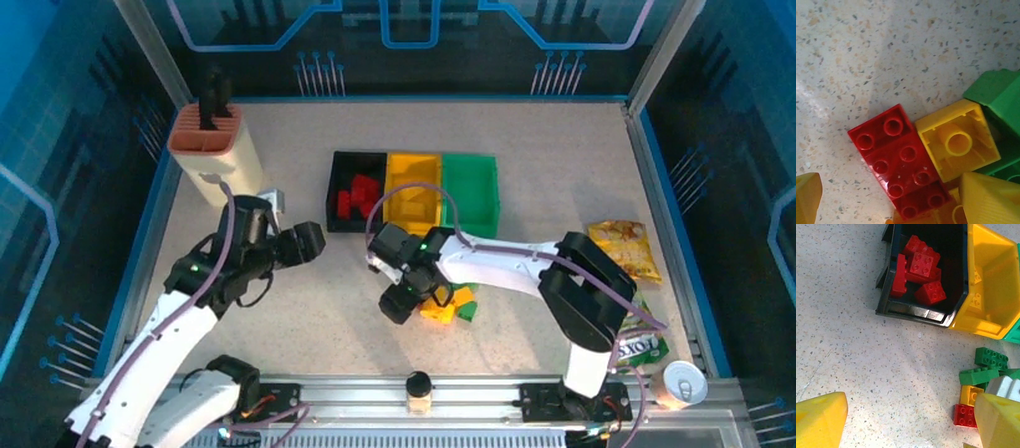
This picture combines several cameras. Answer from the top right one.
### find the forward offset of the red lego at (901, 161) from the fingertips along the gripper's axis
0.3 in

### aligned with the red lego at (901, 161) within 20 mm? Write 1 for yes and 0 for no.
1

